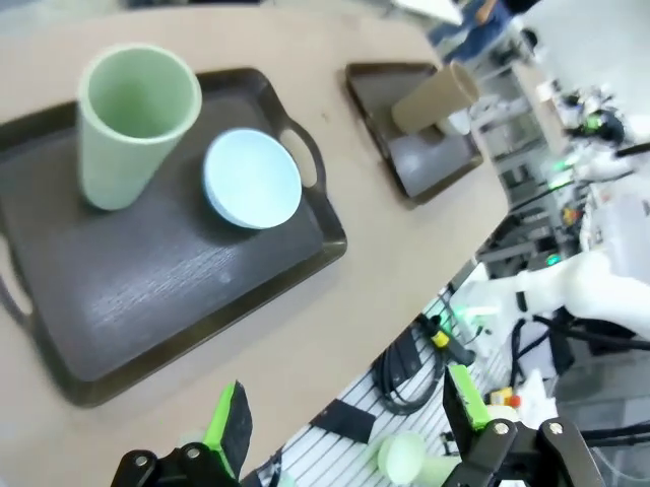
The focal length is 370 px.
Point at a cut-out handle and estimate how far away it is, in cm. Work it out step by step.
Pixel: (297, 139)
Opposite edges: (288, 123), (323, 191)
Size in pixels = sqrt((323 - 288)^2 + (191 - 123)^2) = 76 px
True size ≈ 10.4 cm
Depth = focal length * true size / size in pixels = 370 * 10.4 / 76 = 50.6 cm
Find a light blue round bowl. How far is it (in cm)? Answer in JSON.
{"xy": [251, 177], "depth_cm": 38.3}
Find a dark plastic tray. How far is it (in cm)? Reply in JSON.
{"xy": [129, 286], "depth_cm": 32.3}
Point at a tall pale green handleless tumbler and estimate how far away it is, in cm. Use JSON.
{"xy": [138, 90], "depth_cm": 25.8}
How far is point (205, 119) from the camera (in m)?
0.420
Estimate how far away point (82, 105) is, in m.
0.184
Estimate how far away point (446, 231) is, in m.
0.708
